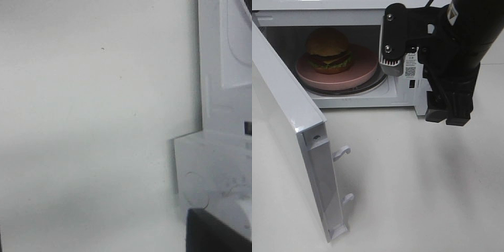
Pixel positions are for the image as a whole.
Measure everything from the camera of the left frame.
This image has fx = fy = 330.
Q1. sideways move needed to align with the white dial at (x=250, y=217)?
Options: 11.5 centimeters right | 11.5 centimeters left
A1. 11.5 centimeters right

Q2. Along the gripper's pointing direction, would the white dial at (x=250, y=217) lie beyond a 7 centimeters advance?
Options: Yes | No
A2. Yes

